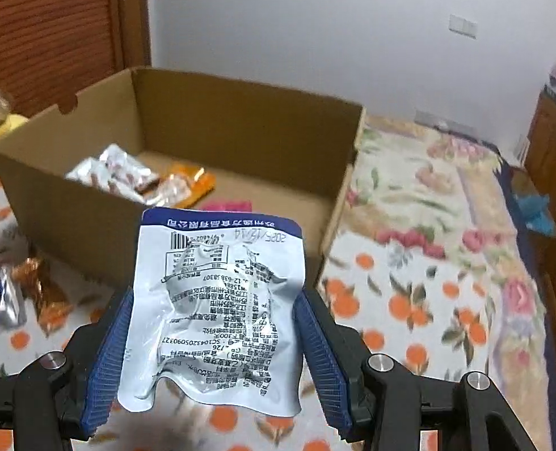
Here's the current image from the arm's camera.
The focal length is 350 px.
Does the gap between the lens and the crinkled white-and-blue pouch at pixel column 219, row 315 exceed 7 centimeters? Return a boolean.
True
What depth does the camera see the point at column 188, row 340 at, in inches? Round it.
It's about 4 inches away.
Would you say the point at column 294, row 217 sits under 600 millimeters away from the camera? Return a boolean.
True
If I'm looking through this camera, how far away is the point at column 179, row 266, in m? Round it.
I'd say 0.12 meters.
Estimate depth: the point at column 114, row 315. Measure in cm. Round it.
The point at column 114, row 315 sits about 9 centimeters away.
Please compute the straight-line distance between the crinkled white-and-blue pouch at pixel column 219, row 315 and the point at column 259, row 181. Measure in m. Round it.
About 0.34 meters, straight-line.
